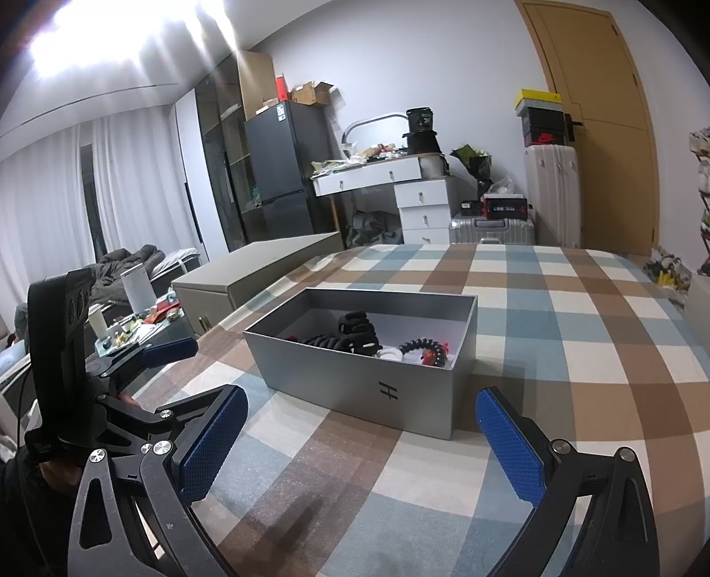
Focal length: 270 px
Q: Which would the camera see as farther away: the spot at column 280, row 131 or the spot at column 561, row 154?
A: The spot at column 280, row 131 is further.
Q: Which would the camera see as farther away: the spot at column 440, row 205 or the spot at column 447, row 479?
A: The spot at column 440, row 205 is further.
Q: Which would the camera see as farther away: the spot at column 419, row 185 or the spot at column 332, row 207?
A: The spot at column 332, row 207 is further.
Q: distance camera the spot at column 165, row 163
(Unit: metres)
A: Somewhere near 2.36 m.
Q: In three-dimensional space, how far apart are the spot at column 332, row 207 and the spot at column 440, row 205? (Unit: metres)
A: Looks like 0.95 m.
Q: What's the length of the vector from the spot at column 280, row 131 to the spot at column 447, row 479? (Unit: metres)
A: I get 2.27 m.
